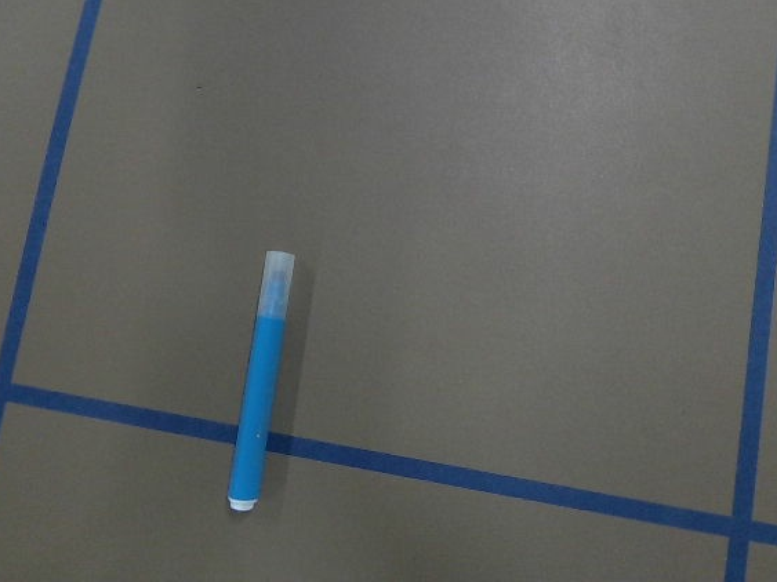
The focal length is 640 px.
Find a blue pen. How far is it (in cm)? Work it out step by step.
Position in the image: (260, 381)
Opposite edges: (241, 512), (281, 252)
Size in pixels = √((281 − 241)² + (512 − 252)²) = 263 px
True size ≈ 13.4 cm
Distance from the camera = focal length × true size ÷ size in pixels = 640 × 13.4 ÷ 263 = 32.6 cm
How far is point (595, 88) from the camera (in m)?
0.36
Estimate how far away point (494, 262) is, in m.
0.35
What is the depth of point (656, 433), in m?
0.33
